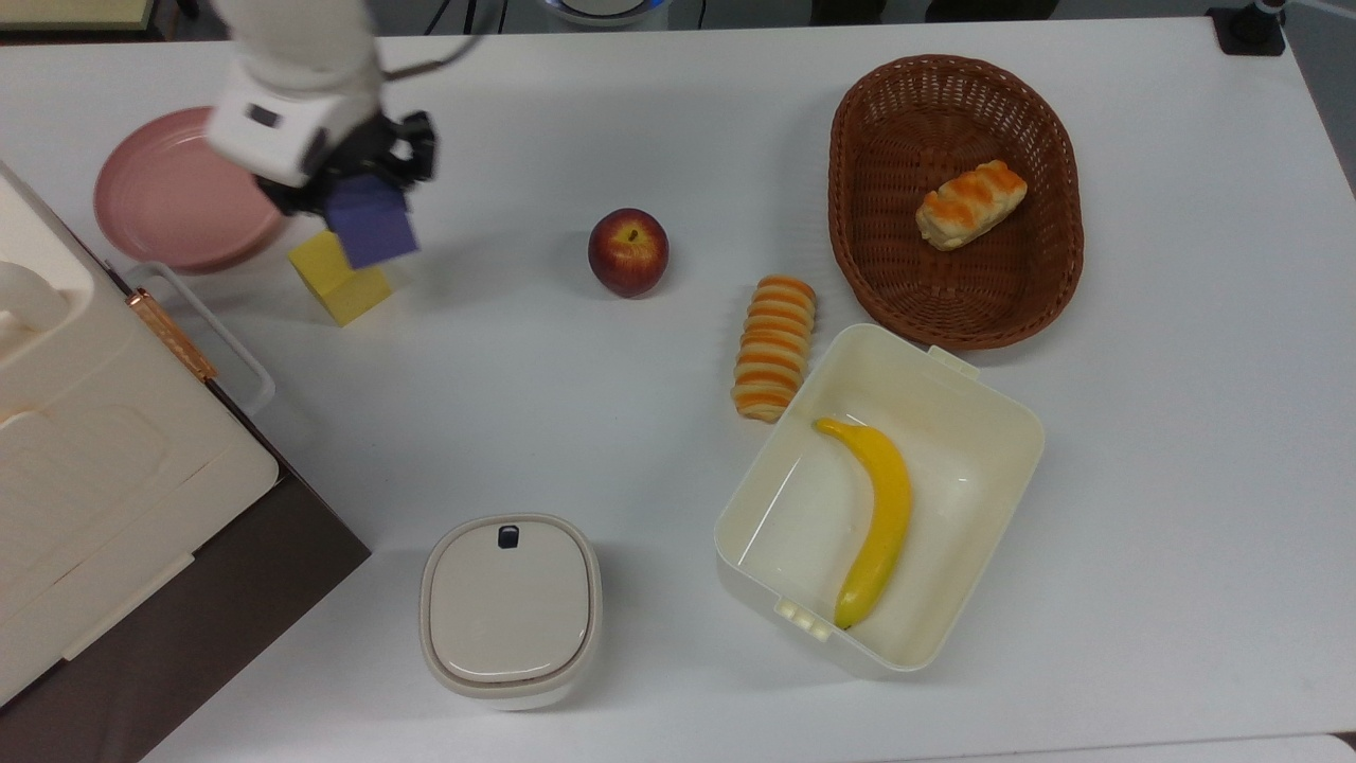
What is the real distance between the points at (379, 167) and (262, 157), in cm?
14.6
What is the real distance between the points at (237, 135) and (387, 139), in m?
0.138
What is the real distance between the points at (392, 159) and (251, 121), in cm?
17.2
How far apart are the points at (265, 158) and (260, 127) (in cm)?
2.0
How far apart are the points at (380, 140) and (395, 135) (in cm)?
3.2
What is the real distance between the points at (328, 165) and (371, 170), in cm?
5.6
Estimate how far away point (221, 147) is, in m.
0.598
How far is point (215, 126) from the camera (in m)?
0.597
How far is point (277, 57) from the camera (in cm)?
56.8
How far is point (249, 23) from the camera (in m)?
0.537
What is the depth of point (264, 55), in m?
0.569
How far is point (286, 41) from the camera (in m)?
0.550
